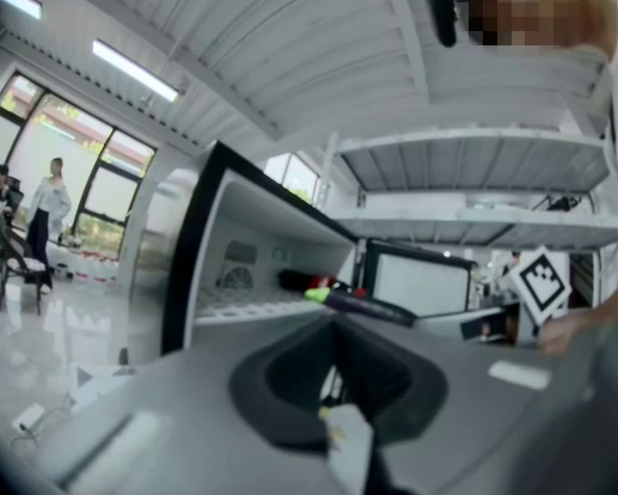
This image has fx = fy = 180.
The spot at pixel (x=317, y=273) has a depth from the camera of 0.5 m.
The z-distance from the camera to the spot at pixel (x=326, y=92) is 1.5 m.
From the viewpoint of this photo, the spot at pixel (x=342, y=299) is 0.2 m away.
